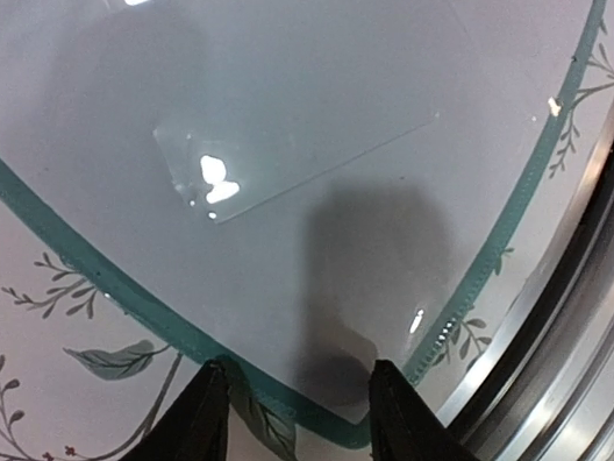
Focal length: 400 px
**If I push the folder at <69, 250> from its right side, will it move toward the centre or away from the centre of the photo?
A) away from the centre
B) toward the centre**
A)

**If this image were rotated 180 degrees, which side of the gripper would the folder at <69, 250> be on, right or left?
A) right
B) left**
A)

